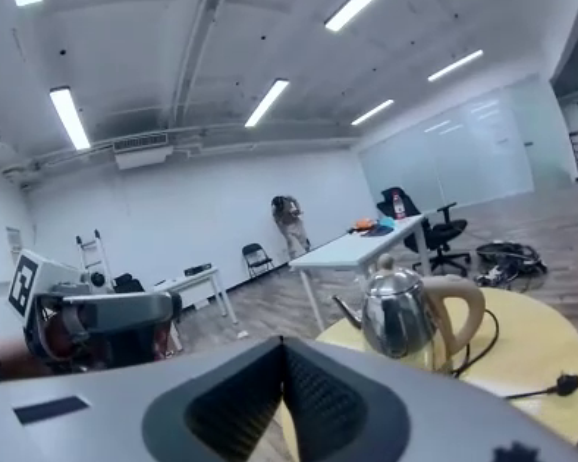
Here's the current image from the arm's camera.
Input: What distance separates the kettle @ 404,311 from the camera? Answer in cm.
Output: 30.3 cm.
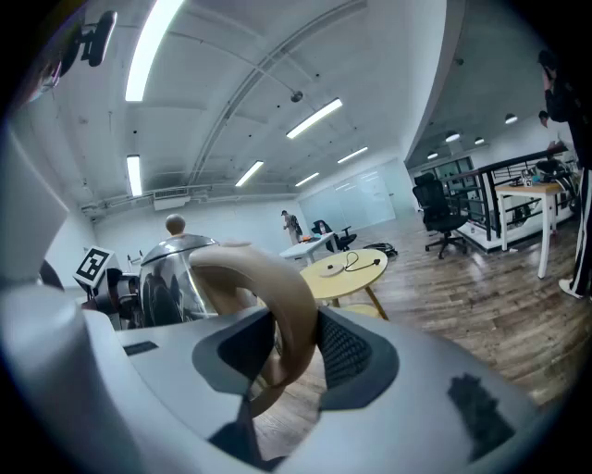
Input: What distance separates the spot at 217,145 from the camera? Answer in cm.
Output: 286.9 cm.
